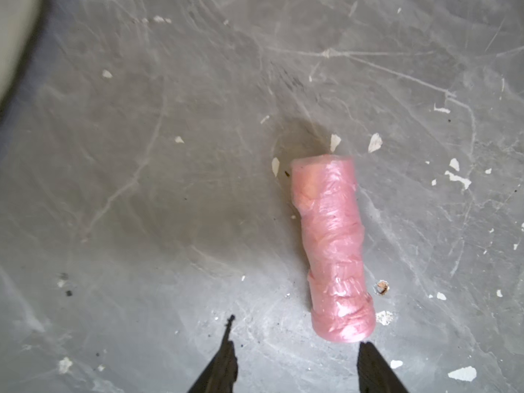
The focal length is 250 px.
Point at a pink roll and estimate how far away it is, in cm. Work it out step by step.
Pixel: (323, 175)
Opposite edges: (319, 156), (348, 342)
Size in the image = sqrt((348 - 319)**2 + (342 - 156)**2) = 188 px
Physical size ~ 9.9 cm
Depth = focal length * physical size / size in the image = 250 * 9.9 / 188 = 13.2 cm
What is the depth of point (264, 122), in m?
0.159
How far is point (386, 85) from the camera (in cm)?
17.2
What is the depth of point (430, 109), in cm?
17.9
